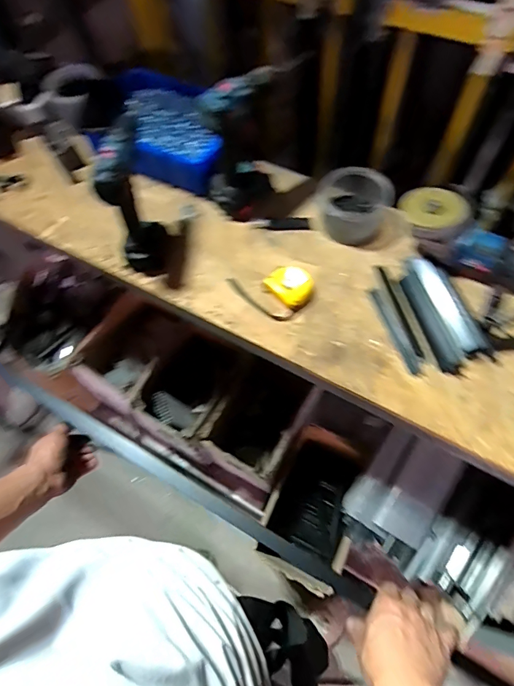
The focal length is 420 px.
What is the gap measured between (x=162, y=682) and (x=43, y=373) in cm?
122.1

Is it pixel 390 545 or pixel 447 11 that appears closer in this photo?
pixel 447 11

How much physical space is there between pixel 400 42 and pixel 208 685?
972mm

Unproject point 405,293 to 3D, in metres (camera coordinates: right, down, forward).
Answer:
(0.250, -0.084, 0.709)

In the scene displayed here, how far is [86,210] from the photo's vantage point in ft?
2.770

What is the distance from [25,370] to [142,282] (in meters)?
0.796

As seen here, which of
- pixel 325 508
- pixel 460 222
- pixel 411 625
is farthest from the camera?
pixel 325 508

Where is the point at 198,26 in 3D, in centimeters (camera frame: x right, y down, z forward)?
(-13.6, -73.2, 97.3)

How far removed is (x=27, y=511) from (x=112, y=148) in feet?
1.729

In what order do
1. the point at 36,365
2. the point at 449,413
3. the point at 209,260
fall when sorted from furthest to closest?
the point at 36,365 > the point at 209,260 > the point at 449,413

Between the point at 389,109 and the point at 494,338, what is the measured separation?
0.567 metres

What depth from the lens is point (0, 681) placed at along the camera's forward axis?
21.2 cm

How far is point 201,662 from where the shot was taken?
1.004 ft

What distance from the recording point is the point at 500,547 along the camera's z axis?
0.896m

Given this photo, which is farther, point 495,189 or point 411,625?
point 495,189

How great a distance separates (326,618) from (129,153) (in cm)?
131.6

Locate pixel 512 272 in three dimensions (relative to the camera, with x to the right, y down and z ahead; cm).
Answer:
(40.8, -11.2, 67.3)

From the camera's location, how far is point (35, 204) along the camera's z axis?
883mm

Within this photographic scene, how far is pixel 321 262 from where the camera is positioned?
2.470 ft

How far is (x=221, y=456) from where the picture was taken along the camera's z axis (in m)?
1.047

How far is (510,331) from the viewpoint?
66.6 cm

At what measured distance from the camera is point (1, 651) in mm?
225

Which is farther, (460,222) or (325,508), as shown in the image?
(325,508)
